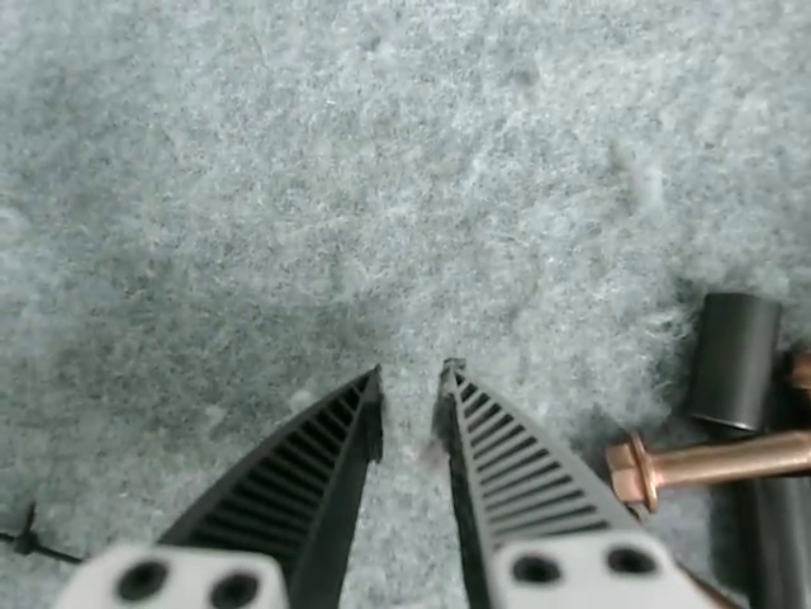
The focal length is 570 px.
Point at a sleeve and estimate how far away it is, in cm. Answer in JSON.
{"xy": [735, 362], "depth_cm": 13.9}
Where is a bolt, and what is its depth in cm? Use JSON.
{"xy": [711, 463], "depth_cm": 13.5}
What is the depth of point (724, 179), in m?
0.159
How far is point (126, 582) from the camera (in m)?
0.072
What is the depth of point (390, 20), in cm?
17.2
